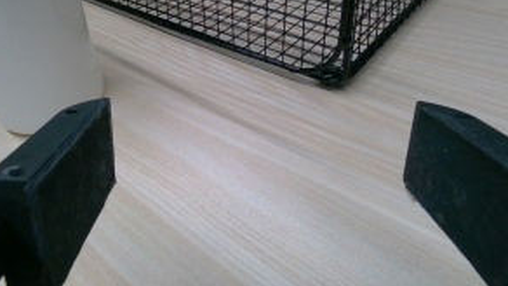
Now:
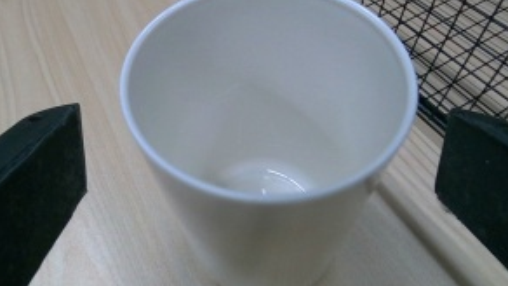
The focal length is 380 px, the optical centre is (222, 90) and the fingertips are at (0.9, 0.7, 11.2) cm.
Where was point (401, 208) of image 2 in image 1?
[154, 75]
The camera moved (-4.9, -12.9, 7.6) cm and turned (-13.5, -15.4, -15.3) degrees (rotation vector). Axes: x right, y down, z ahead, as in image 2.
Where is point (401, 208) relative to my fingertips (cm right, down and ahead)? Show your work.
Same point in image 1: (154, 75)
Lens distortion: small
With the camera's turn undone = (154, 75) rotated by (13.5, 15.4, 15.3) degrees = (274, -20)
Disparity in y = -20 − 208 = -228 px
Pixels from centre = -20 − 90 = -110 px
Depth = (focal length × move down − pixels from centre × move ahead) ÷ disparity = (380 × (-12.9) − (-110) × 7.6) ÷ (-228) = (-4902 − (-836)) ÷ (-228) = -4066 ÷ (-228) = 17.8 cm
Right of the camera = (x − centre x) × depth ÷ focal length = (401 − 222) × 17.8 ÷ 380 = 8.4 cm
Down from the camera = (y − centre y) × depth ÷ focal length = (208 − 90) × 17.8 ÷ 380 = 5.5 cm
Offset = (right, down, depth) − fingertips = (8.4, 5.5, 17.8) − (0.9, 0.7, 11.2) = (7.5, 4.8, 6.6) cm
Between the fingers? no
